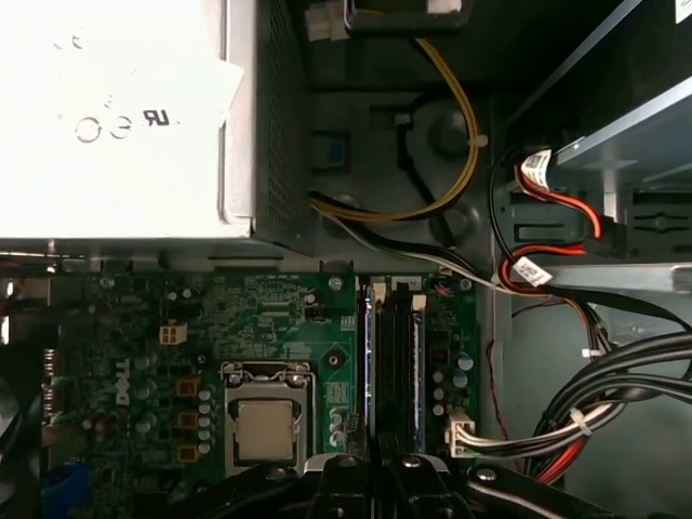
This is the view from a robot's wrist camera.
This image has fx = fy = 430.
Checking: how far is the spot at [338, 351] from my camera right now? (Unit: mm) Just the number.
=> 242
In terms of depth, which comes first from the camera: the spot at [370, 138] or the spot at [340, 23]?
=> spot at [340, 23]
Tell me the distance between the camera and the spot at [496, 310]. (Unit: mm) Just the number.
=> 246
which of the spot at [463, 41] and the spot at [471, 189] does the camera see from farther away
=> spot at [471, 189]
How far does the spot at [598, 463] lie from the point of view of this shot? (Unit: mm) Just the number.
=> 260
